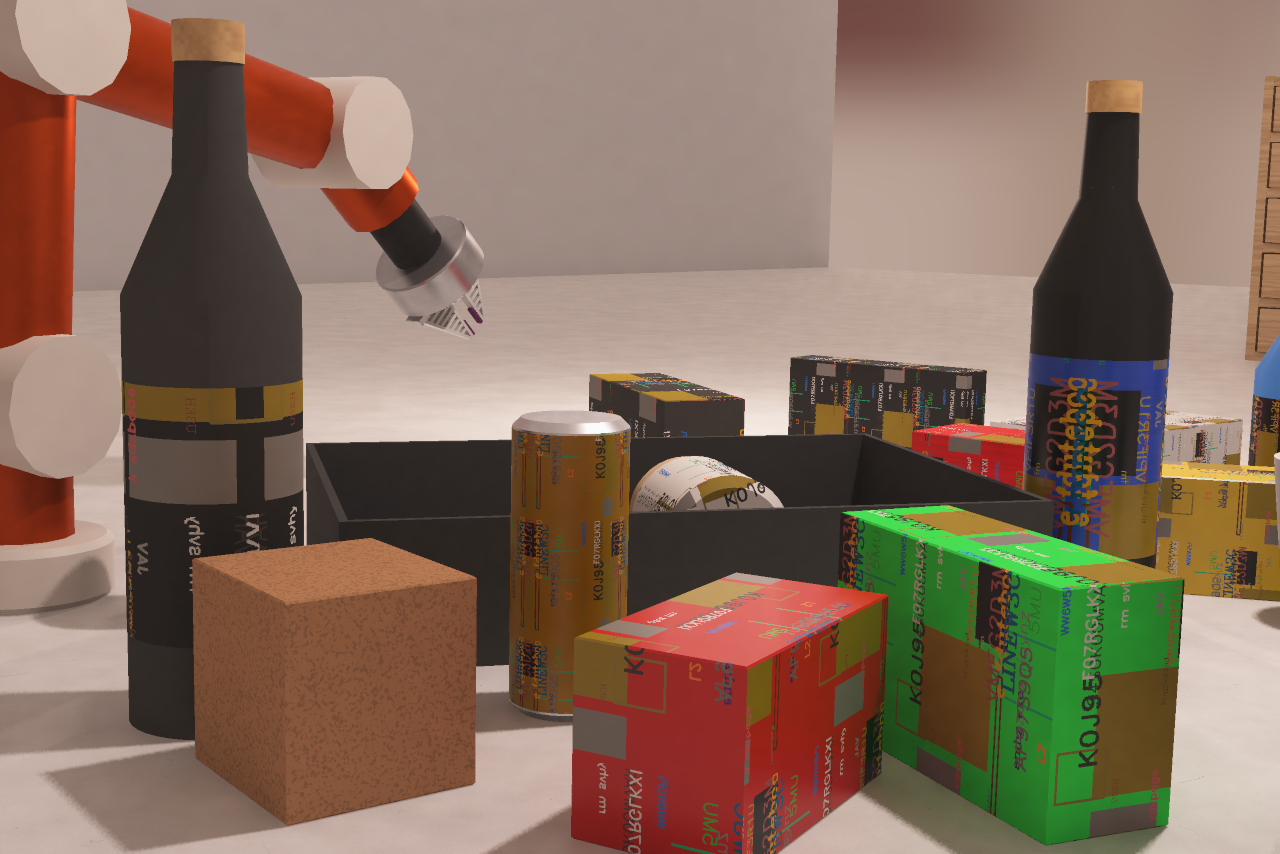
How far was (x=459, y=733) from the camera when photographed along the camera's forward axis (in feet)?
2.10

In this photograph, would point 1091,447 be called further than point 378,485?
No

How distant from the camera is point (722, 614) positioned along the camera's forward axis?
62.1cm

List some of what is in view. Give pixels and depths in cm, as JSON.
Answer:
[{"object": "box", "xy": [334, 676], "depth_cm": 60.5}]

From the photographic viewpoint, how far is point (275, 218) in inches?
165.98

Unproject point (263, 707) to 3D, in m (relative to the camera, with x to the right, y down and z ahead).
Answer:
(-0.140, 0.104, 0.610)

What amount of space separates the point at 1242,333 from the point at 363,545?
286.0cm

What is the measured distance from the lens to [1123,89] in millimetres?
891

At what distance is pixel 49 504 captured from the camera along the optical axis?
35.95 inches

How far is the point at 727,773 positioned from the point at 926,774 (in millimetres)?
141

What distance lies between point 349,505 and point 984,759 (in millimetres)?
526

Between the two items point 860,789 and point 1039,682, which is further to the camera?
point 860,789

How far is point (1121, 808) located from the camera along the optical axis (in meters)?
0.61

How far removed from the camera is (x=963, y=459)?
1161mm

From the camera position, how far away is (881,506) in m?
0.86

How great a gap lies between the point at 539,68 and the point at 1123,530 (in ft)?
13.86

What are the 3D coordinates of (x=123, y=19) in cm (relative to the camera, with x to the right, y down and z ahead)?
(-28.8, -22.7, 91.3)

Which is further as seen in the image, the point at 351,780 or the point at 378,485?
the point at 378,485
